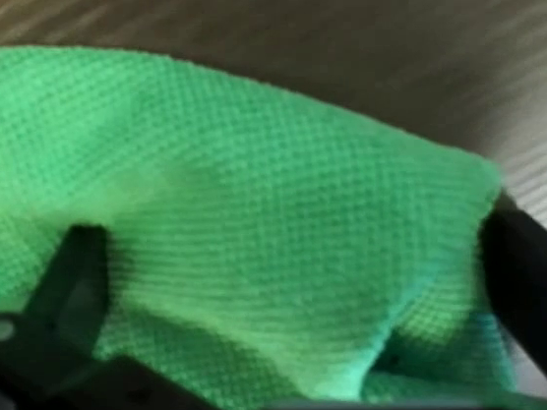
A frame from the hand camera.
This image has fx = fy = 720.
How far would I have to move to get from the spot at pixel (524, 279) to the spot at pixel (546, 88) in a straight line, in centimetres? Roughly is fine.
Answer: 4 cm
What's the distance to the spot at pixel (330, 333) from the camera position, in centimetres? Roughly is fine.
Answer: 14 cm
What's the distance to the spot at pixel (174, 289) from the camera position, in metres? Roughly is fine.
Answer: 0.15 m
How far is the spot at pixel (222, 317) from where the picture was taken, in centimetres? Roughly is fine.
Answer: 14 cm
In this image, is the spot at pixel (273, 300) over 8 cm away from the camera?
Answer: yes
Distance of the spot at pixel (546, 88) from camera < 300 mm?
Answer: yes
